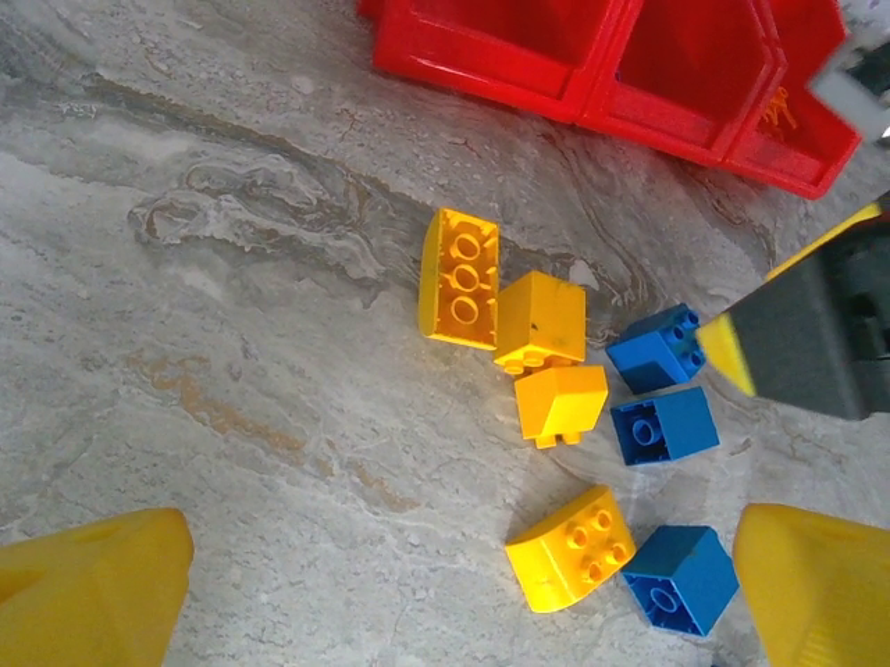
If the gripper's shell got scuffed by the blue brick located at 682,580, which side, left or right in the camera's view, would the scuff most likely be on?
Right.
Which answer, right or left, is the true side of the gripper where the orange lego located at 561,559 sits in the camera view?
Right.
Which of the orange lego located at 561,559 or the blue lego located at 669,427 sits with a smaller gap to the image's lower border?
The orange lego.
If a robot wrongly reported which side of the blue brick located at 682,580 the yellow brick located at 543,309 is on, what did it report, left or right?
Right.
